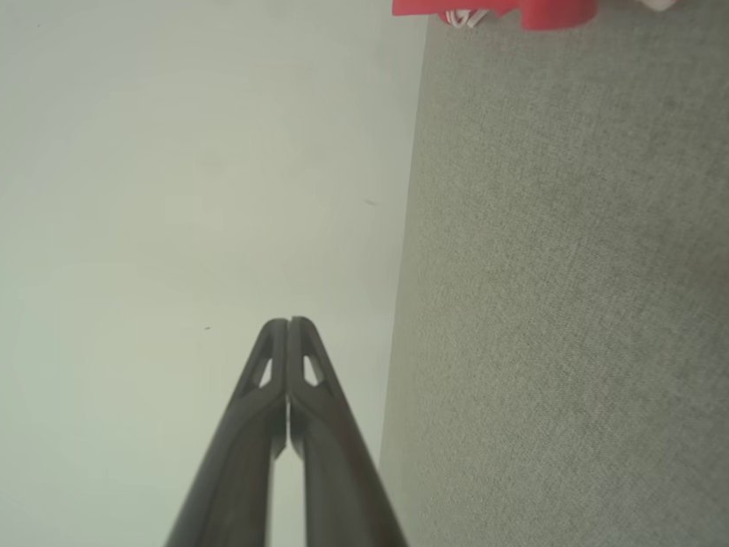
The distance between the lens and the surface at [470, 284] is 298 millimetres.
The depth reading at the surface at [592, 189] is 190 millimetres.
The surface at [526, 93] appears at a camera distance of 239 millimetres.
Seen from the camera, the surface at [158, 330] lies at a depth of 549 millimetres.
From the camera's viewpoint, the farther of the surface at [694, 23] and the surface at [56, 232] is the surface at [56, 232].
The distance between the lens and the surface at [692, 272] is 148 millimetres.
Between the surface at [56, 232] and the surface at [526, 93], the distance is 519 millimetres.
